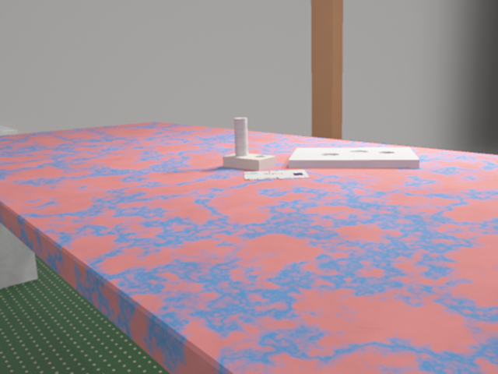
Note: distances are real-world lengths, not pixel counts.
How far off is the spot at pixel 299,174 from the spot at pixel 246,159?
9 cm
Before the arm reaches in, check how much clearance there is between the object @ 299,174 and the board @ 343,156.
2 cm
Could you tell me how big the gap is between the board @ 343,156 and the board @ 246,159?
2 cm
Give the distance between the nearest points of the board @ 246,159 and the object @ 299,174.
1 cm
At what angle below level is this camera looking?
13 deg
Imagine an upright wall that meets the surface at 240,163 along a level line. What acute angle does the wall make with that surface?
0 deg
